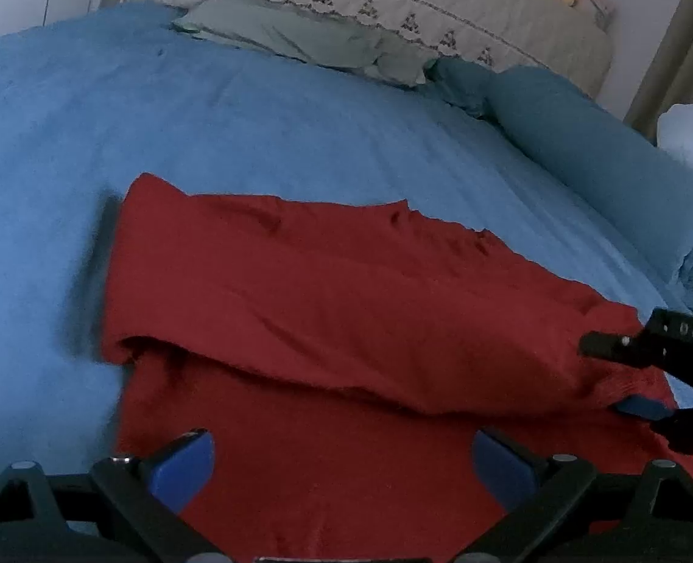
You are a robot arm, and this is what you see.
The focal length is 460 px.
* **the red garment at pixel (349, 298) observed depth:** 9 in
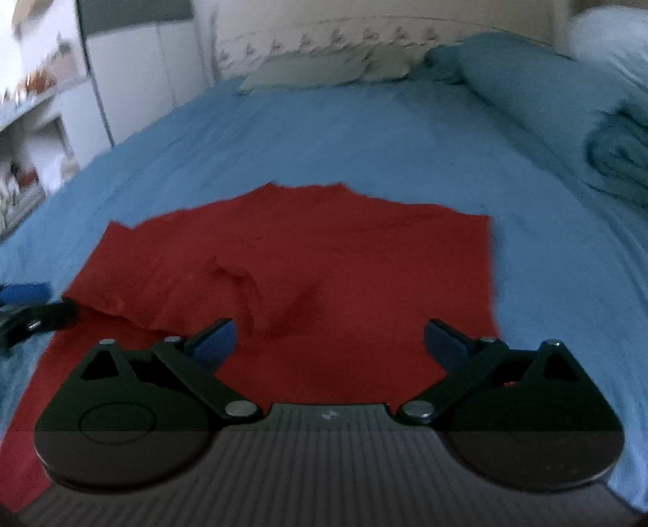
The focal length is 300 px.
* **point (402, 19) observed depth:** 40 in
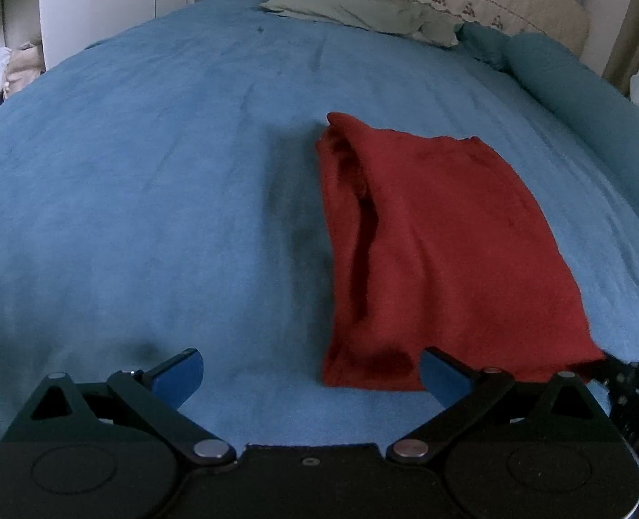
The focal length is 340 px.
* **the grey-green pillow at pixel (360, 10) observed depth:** 33 in
